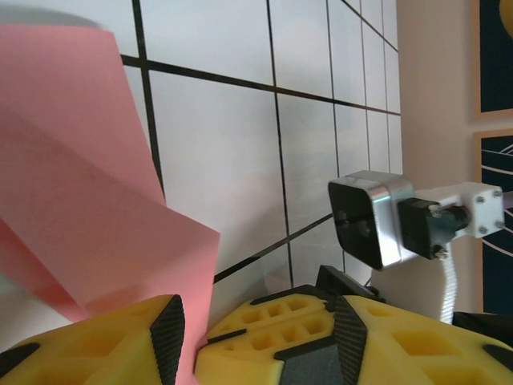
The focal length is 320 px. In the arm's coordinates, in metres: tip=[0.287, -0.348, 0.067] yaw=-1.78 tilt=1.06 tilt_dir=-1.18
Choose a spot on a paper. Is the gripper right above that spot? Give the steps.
Paper: at (86, 212)
Spot straight below the gripper: (153, 287)
Gap right in the picture ≈ -0.025 m
Gap up in the picture ≈ 0.030 m
Picture right, in the arm's axes = (cos(yaw), sin(yaw)) = (cos(-1.78), sin(-1.78)) = (-0.208, -0.978)
Picture up, in the arm's axes = (-sin(yaw), cos(yaw)) = (0.978, -0.208)
Move = gap right · picture right + gap up · picture up = -0.025 · (-0.208, -0.978) + 0.030 · (0.978, -0.208) = (0.035, 0.018) m
Target = tip + move = (0.287, -0.348) + (0.035, 0.018) = (0.322, -0.330) m
Distance to move = √(0.035² + 0.018²) = 0.039 m
Lined up (within 0.02 m)? 0.039 ≥ 0.02, so no
